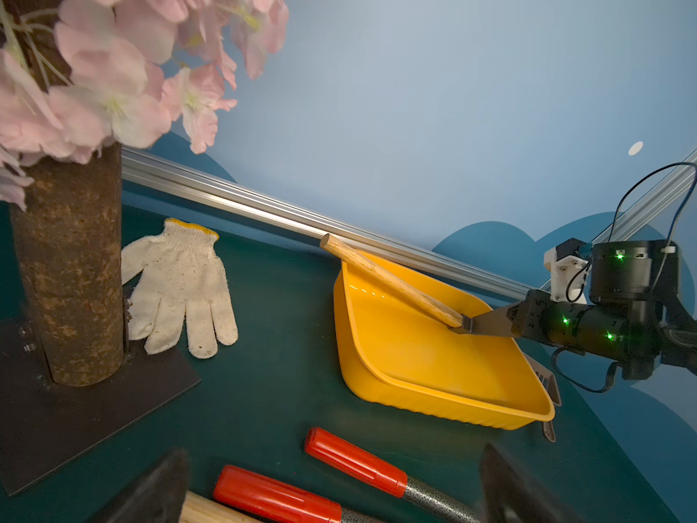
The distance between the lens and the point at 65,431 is 20.5 cm.
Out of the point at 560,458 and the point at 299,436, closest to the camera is the point at 299,436.
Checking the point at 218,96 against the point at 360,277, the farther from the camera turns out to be the point at 360,277.
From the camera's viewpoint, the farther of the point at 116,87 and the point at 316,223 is the point at 316,223.
